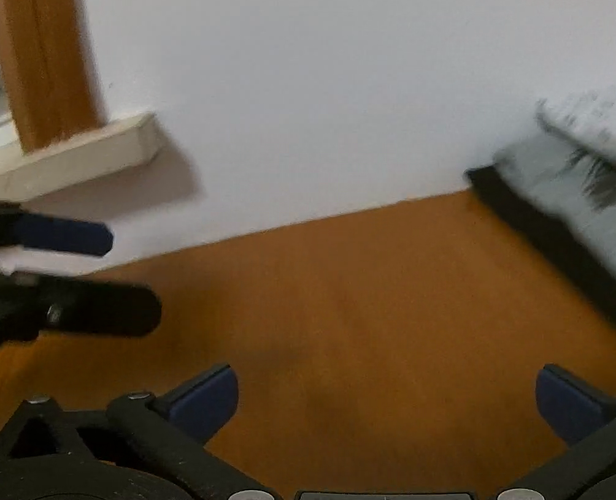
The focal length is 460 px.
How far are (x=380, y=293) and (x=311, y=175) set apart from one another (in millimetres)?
97

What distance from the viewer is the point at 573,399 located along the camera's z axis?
89 millimetres

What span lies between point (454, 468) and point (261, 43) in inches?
10.14

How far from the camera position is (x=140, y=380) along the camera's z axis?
24.7 centimetres

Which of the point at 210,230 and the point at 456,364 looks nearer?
the point at 456,364

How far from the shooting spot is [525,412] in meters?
0.178

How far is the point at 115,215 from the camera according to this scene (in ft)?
1.013

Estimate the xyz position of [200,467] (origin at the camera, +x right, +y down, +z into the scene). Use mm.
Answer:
(-18, 34, 67)

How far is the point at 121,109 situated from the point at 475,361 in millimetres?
260

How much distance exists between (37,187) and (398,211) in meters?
0.256

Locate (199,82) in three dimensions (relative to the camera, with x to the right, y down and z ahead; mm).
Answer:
(-72, -106, 275)

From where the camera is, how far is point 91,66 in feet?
0.849

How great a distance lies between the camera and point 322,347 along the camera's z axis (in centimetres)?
24.6

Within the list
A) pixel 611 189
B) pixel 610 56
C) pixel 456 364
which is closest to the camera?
pixel 456 364

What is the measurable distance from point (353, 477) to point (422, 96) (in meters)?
0.243

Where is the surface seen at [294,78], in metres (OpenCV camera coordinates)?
(-0.011, -0.110, 0.283)

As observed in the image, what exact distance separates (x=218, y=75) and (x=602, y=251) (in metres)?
0.253

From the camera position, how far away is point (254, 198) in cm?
31.9

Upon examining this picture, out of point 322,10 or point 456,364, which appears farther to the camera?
point 322,10

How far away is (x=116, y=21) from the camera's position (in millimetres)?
248

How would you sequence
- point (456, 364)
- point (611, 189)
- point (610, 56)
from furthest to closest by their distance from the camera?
point (610, 56), point (611, 189), point (456, 364)

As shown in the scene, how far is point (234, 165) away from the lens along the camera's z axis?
305mm

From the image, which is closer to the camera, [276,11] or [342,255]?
[276,11]
